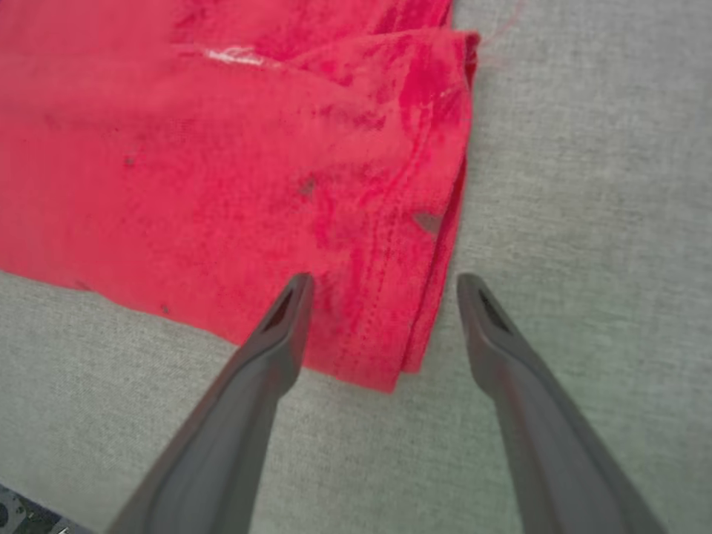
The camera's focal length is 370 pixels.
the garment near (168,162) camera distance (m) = 0.137
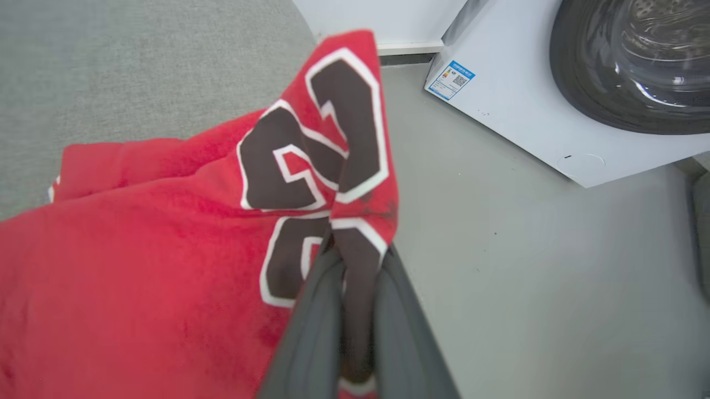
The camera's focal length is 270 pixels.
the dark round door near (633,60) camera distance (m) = 0.458
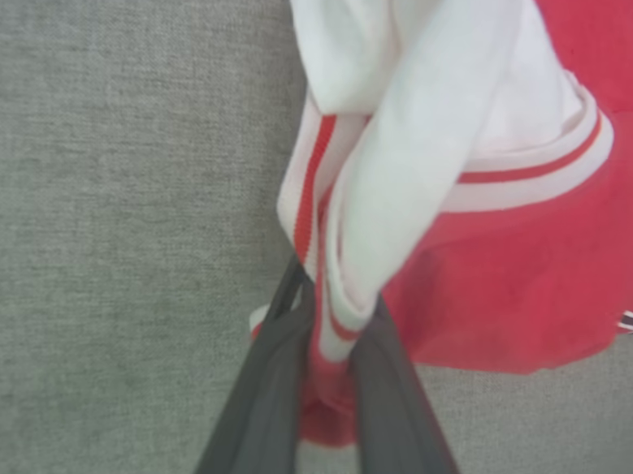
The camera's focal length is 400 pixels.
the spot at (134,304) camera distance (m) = 0.122
